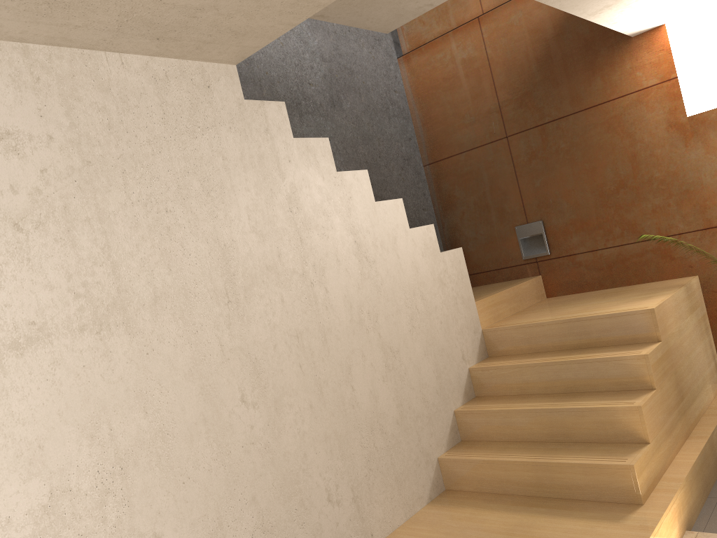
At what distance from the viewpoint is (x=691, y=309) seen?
3.76 metres

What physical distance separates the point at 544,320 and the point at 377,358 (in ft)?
3.80

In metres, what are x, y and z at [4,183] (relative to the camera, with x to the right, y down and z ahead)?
(-1.14, -0.27, 2.00)

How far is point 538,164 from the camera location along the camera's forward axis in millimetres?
4574

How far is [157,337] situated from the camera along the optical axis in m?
2.30

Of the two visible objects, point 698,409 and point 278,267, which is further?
point 698,409

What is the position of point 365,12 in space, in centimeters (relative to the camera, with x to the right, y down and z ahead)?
(4, -138, 334)

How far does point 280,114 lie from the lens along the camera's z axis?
2.97 meters

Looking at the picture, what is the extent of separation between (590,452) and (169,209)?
7.27 ft

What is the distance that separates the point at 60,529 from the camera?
76.6 inches

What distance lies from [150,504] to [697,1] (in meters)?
3.85

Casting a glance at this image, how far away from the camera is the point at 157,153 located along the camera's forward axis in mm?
2434

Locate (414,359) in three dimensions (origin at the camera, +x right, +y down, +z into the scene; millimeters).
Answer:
(309, 496, 3399)

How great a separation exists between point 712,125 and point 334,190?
244cm

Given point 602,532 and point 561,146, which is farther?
point 561,146

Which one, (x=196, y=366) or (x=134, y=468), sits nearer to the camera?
(x=134, y=468)

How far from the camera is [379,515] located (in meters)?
2.99

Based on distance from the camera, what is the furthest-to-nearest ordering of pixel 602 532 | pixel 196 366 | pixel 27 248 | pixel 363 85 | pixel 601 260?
pixel 363 85 → pixel 601 260 → pixel 602 532 → pixel 196 366 → pixel 27 248

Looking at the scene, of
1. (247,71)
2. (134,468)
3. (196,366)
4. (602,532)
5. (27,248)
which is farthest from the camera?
(247,71)

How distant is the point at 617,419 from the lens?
2971mm

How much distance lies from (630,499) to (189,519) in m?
1.88

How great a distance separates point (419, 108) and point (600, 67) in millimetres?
1488

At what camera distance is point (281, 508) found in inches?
101
